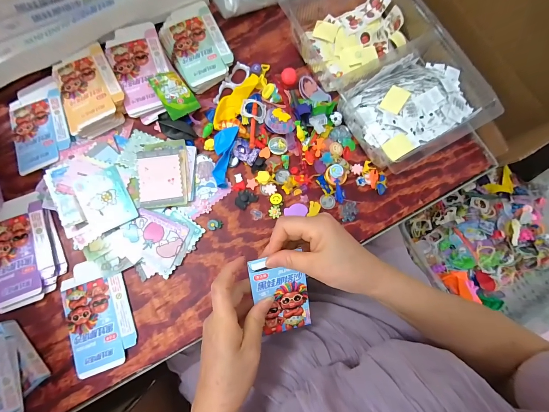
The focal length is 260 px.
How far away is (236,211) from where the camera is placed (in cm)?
39.4

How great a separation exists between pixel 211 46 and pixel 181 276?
0.374m

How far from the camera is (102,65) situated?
415 millimetres

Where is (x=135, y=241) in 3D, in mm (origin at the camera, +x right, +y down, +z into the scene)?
(-201, 51, 368)

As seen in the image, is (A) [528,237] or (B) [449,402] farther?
(A) [528,237]

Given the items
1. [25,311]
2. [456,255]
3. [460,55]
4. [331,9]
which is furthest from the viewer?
[456,255]

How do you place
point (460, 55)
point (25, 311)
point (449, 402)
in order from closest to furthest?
point (449, 402) < point (25, 311) < point (460, 55)

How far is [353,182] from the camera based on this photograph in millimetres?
411

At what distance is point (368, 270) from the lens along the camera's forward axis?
0.843 feet

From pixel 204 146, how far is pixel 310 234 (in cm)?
24.2

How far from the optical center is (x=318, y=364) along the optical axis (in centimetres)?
30.6

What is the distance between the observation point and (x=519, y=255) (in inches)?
25.29

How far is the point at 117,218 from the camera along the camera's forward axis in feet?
1.218

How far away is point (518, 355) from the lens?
0.875ft

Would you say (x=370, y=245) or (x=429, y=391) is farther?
(x=370, y=245)

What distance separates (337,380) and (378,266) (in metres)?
0.120

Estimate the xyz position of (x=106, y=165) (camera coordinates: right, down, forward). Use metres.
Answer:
(-0.253, -0.061, 0.385)

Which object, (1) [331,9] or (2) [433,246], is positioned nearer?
(1) [331,9]

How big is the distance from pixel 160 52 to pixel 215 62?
93 mm

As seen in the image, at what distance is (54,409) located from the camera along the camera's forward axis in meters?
0.327

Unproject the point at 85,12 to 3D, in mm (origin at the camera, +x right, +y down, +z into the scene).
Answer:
(-289, -295, 393)

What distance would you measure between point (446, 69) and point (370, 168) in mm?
207

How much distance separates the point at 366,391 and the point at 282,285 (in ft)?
0.414
